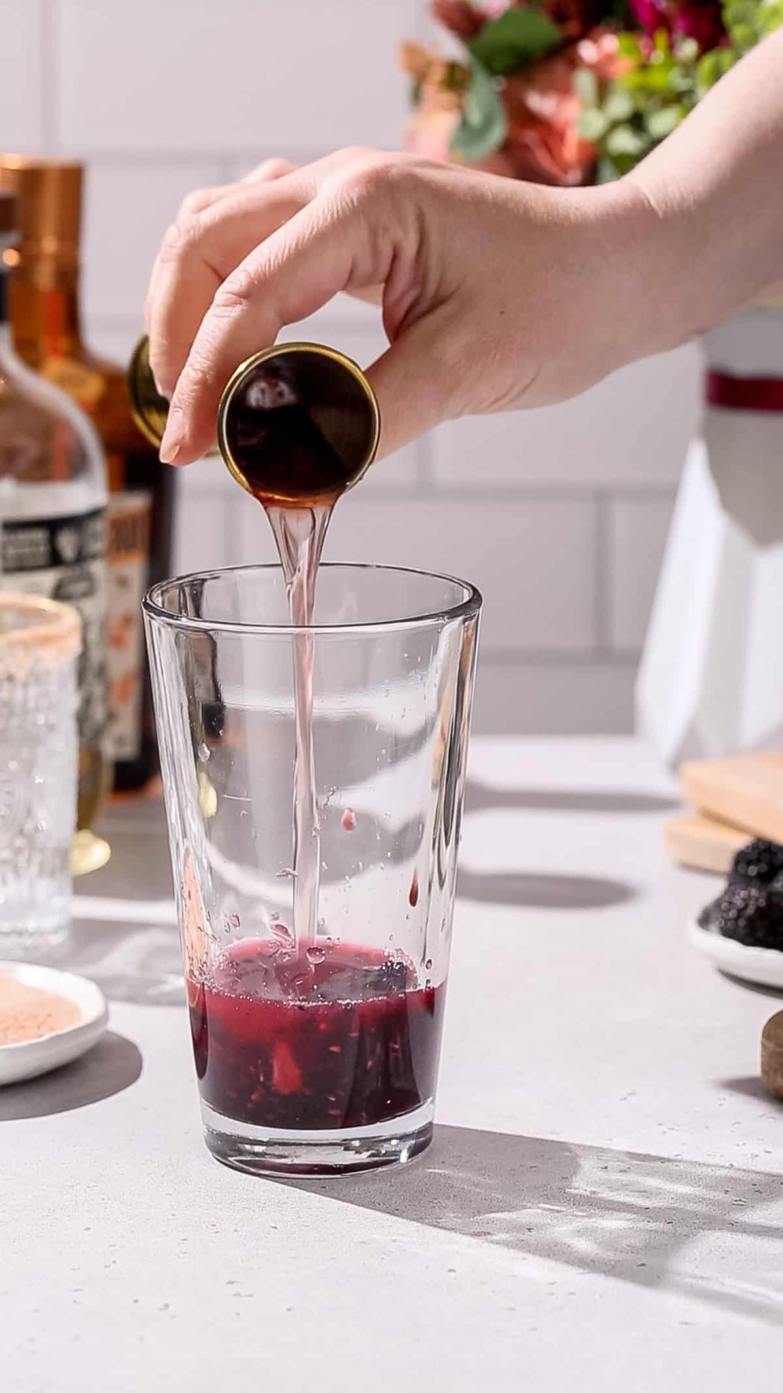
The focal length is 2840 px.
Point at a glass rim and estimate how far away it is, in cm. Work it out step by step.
Location: (312, 629)
Edge pixels: (142, 606), (481, 601)
Apparent size = √((481 - 142)² + (606 - 601)²) = 339 px
Actual size ≈ 8.9 cm
Distance from the camera = focal length · actual size / apparent size = 2840 · 8.9 / 339 = 74.6 cm
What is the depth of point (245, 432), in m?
0.774
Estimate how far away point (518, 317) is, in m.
0.859
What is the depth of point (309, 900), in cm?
75.6
